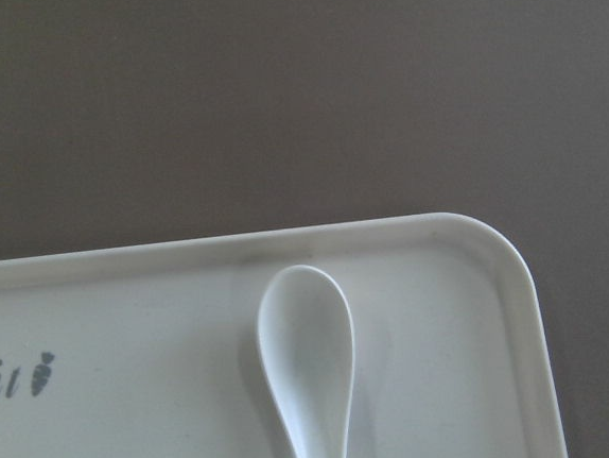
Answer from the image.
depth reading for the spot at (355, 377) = 0.193 meters
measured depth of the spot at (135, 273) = 0.202 meters
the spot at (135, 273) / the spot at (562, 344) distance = 0.175 meters
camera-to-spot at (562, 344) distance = 0.196 meters
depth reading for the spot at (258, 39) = 0.224 meters
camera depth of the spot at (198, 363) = 0.196 meters
